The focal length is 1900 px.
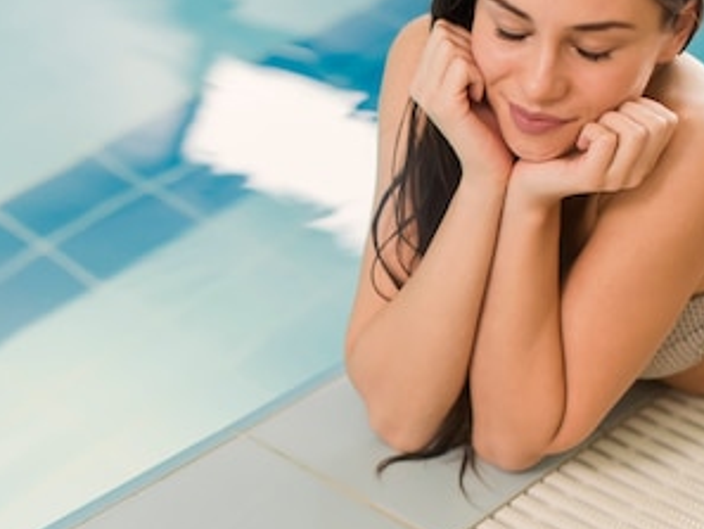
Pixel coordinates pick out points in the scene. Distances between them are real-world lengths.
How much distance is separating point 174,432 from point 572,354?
113cm

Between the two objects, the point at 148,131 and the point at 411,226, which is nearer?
the point at 411,226

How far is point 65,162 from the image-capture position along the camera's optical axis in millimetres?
4504

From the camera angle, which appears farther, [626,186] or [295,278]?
[295,278]

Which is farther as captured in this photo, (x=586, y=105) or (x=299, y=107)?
(x=299, y=107)

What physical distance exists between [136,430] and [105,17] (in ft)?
5.78

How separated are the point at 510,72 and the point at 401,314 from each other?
46cm

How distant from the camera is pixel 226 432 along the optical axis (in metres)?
3.15

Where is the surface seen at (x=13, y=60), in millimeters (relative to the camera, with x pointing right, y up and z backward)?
(-893, 538, -4959)

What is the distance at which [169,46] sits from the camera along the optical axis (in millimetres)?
5093

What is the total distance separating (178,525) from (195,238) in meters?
1.47

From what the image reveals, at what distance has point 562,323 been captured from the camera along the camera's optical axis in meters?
2.90

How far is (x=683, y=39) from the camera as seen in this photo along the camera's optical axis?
9.08 feet

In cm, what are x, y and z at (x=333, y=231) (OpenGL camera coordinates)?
(-4, 8, -442)

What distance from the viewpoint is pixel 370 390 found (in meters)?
3.06

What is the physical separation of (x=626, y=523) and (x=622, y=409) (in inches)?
12.6

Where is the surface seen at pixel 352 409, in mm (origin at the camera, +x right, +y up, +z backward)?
(0, -245, -3221)

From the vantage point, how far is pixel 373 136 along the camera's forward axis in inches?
188

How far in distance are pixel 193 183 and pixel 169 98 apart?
43 centimetres

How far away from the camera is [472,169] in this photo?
278 centimetres

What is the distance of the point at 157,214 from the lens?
435cm
